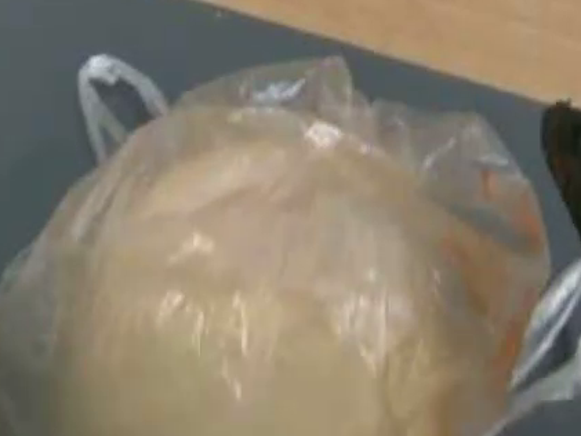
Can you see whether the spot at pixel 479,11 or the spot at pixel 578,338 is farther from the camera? The spot at pixel 479,11
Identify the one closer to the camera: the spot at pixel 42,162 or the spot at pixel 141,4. The spot at pixel 42,162
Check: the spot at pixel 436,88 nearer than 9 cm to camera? Nope
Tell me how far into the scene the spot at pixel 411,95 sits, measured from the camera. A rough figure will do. 21 cm
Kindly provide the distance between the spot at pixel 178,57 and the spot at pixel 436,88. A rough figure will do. 8 cm
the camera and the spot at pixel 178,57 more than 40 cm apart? Nope
